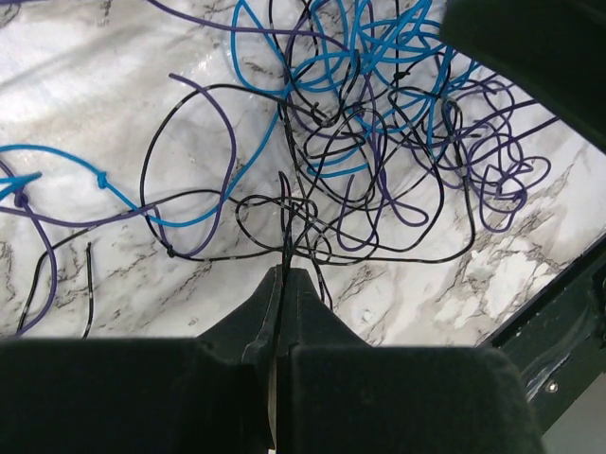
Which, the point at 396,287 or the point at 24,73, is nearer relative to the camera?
the point at 24,73

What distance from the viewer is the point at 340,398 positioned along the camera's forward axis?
0.03 meters

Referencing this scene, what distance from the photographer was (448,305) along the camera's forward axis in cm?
26.0

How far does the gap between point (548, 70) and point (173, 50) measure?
5.58 inches

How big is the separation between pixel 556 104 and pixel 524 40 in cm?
2.0

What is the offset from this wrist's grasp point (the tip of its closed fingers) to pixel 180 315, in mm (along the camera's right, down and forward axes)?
(-56, 23, 34)

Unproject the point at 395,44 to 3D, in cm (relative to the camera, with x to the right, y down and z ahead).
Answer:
(4.9, -10.2, 20.1)

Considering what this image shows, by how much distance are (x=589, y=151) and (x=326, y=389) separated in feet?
1.16

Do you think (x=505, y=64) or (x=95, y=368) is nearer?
(x=95, y=368)

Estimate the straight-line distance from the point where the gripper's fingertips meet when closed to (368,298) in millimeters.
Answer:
95

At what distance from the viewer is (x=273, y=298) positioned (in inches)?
4.21

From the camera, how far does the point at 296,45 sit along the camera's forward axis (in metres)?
0.18

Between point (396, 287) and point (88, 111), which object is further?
point (396, 287)

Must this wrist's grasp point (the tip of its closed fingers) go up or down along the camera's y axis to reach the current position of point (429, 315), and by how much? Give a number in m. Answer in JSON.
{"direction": "down", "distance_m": 0.039}

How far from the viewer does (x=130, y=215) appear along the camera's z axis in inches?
6.46

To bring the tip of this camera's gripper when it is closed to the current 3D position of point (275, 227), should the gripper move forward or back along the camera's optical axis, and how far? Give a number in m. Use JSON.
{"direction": "forward", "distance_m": 0.046}

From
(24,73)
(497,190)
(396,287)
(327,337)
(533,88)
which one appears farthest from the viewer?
(497,190)

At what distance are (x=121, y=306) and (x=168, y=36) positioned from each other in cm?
12.3

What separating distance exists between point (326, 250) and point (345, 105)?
3.13 inches

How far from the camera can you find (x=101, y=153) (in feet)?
0.51

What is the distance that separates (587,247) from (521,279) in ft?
0.28

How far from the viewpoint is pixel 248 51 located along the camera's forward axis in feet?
0.57

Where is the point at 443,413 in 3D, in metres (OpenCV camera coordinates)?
(0.011, 0.015, 0.030)

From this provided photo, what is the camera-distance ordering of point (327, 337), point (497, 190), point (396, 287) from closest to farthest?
point (327, 337) → point (396, 287) → point (497, 190)

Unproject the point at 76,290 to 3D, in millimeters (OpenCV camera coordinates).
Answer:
(-101, 26, 162)

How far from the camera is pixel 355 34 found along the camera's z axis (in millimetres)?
190

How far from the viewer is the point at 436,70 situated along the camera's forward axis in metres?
0.22
